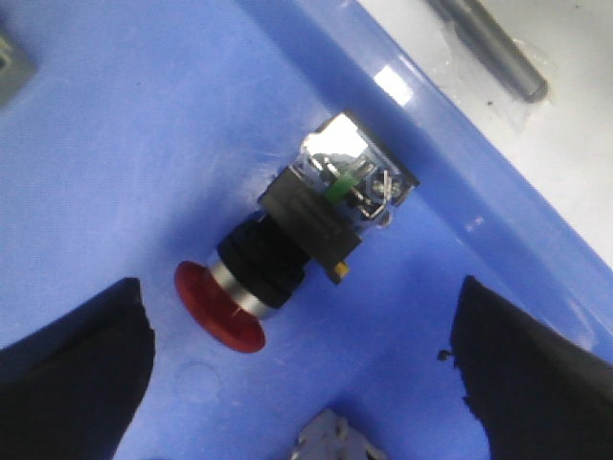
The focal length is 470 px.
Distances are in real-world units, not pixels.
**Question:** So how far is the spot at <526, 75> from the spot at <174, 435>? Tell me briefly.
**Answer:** Just about 7.1 in.

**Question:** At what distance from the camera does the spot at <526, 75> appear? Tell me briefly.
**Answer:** 6.2 in from the camera.

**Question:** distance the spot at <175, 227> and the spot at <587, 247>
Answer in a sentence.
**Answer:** My estimate is 5.3 in.

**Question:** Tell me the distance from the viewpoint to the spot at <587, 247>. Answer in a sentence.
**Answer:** That's 5.5 in.

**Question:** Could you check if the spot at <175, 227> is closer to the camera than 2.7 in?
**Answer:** No.

